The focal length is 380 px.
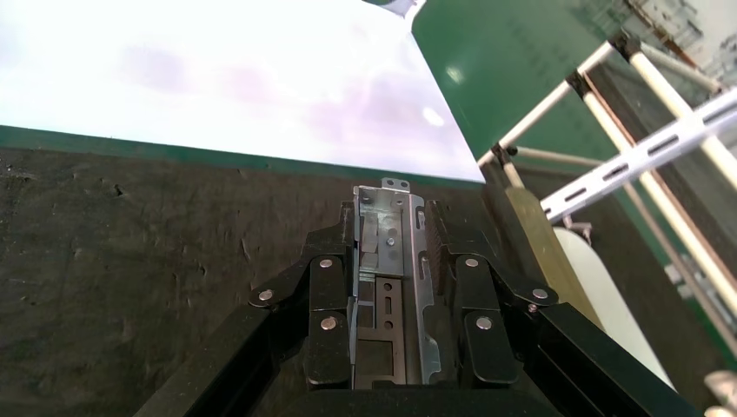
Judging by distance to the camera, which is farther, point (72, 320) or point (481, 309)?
point (72, 320)

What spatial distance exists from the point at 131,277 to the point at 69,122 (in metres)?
0.259

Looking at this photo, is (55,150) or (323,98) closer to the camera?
(55,150)

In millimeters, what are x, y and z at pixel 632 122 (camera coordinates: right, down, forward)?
(665, -231, 948)

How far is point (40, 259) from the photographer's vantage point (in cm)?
18.2

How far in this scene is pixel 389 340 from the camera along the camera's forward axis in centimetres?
13.8

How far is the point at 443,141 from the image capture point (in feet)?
2.067

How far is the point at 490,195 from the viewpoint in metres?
0.355

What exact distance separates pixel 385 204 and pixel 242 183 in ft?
0.397

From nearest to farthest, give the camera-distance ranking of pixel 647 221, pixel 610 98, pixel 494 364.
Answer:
pixel 494 364, pixel 610 98, pixel 647 221

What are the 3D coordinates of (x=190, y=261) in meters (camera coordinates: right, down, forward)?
(-0.101, 0.027, 0.214)

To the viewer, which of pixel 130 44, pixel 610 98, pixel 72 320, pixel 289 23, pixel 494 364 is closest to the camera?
pixel 494 364

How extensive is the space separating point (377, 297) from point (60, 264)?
0.524 ft

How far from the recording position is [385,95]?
624mm

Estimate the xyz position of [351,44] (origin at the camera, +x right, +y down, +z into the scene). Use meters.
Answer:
(-0.031, -0.293, 0.656)

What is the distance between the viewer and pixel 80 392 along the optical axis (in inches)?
6.39

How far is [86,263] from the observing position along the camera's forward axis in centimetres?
19.0

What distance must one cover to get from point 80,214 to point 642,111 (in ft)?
3.778

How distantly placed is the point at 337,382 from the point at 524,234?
0.282 metres

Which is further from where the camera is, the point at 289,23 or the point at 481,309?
the point at 289,23

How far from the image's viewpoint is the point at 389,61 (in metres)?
0.685

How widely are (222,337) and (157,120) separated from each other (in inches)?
15.32

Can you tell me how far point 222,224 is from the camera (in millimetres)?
235
